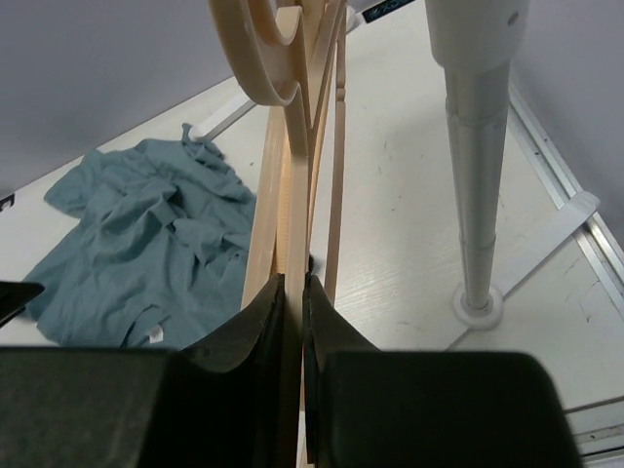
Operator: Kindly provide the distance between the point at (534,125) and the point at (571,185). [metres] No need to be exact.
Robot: Around 0.10 metres.
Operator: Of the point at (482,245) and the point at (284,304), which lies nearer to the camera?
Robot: The point at (284,304).
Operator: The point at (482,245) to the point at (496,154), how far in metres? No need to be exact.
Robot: Around 0.10 metres.
